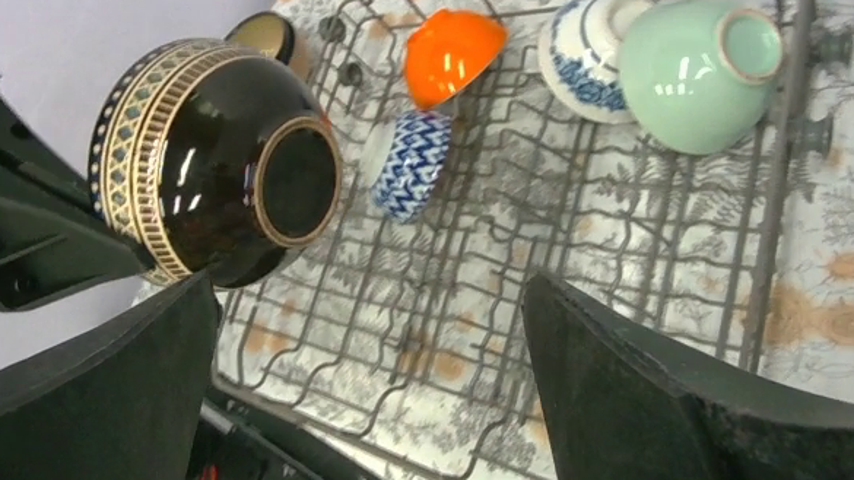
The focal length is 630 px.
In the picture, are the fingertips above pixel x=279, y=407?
Yes.
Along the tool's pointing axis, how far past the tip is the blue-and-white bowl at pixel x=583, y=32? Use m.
0.334 m from the fingertips.
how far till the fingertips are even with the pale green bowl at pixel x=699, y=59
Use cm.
Approx. 26.2 cm.
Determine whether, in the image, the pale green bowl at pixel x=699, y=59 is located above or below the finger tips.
The pale green bowl at pixel x=699, y=59 appears above the finger tips in the image.
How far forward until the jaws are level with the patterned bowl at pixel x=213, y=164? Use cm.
Around 7.6 cm forward.
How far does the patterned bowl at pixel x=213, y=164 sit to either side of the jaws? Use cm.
About 5.7 cm to the left.
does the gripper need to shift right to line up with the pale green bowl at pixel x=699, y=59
Yes
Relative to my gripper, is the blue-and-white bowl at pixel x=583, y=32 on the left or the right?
Looks like right.
